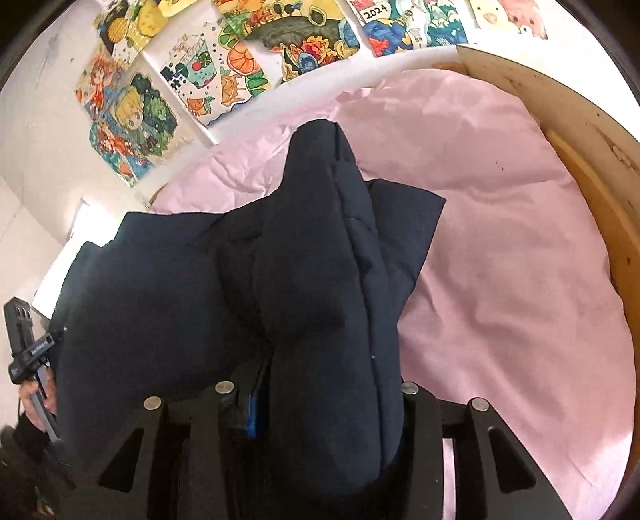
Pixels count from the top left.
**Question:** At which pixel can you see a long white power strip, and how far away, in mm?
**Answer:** long white power strip not visible

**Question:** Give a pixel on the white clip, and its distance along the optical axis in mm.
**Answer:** not visible

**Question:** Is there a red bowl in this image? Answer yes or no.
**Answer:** no

